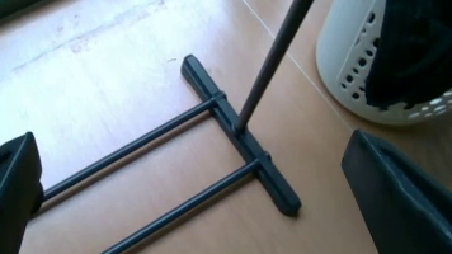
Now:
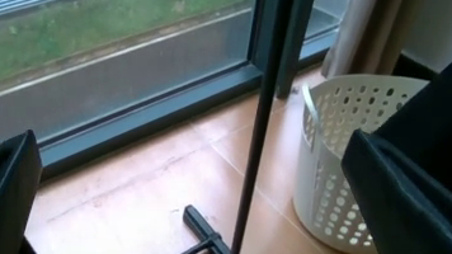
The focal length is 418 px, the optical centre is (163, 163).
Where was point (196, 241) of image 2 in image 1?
[196, 101]
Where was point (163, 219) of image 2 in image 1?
[157, 70]
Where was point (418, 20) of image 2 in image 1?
out of view
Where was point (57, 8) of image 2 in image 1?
out of view
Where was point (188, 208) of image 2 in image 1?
[188, 59]
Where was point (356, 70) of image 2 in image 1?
out of view
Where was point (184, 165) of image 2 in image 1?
[185, 0]
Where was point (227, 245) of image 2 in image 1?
[234, 108]
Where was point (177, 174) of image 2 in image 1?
[175, 11]
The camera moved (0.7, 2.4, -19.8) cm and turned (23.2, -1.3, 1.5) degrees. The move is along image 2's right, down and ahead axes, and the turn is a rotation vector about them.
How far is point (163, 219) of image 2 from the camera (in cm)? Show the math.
Match in image 1: (157, 70)
Lens distortion: small
With the camera's turn undone = (157, 70) rotated by (-23.2, 1.3, -1.5) degrees = (166, 242)
Parallax in y = 242 - 219 = 23 px
Pixels from centre = 242 - 163 = 79 px
Depth = (focal length * move down - pixels from centre * move ahead) / parallax = (418 * 2.4 - 79 * (-19.8)) / 23 = (1003.2 - (-1564.2)) / 23 = 2567.4 / 23 = 111.6 cm
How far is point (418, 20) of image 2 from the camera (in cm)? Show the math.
Match in image 1: out of view, so can't triangulate
Depth ~ 147.6 cm
